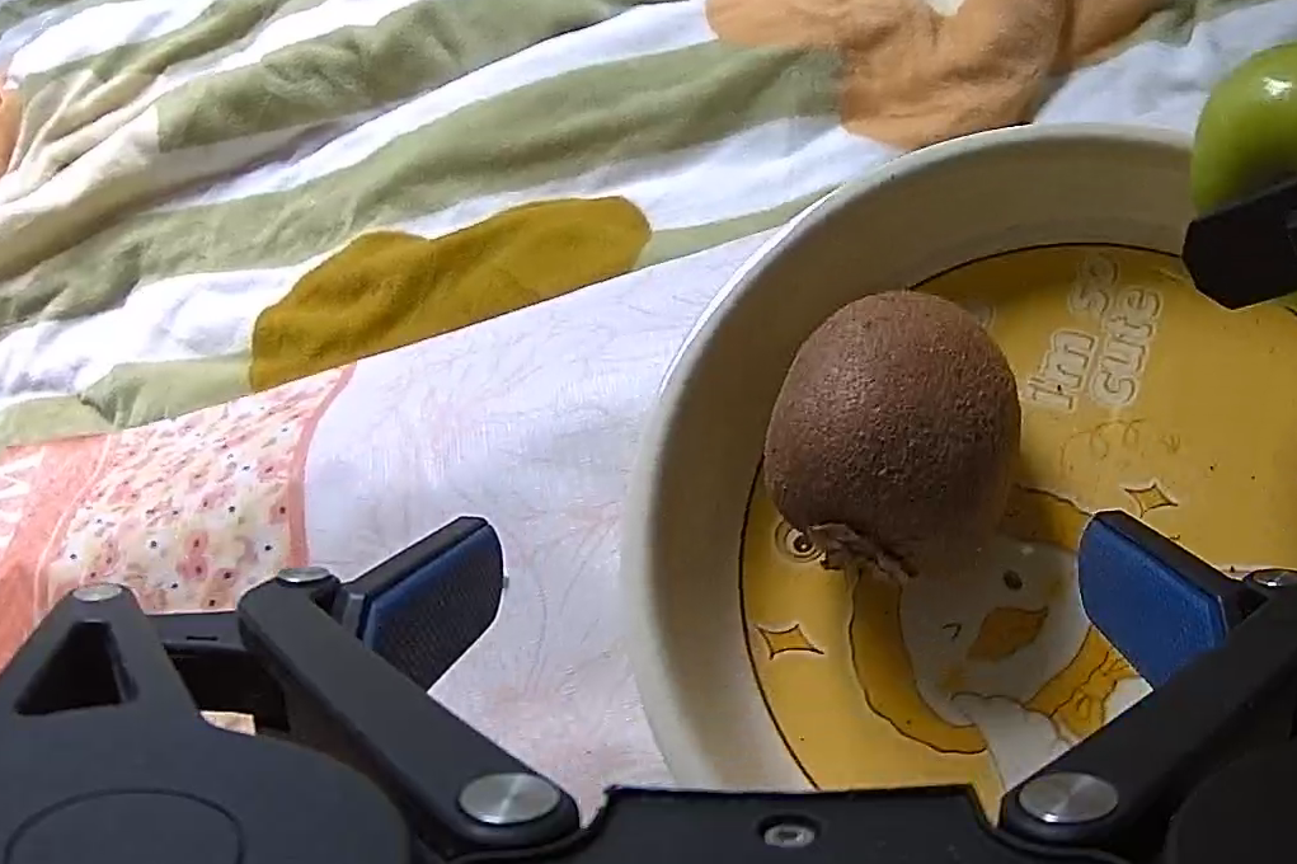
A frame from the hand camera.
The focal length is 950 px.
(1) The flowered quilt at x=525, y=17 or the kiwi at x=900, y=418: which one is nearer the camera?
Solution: The kiwi.
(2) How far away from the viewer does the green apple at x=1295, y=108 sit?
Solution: 15.3 centimeters.
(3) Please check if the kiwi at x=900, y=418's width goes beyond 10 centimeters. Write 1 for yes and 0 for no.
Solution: 0
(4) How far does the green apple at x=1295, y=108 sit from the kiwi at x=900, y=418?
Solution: 9.5 centimeters.
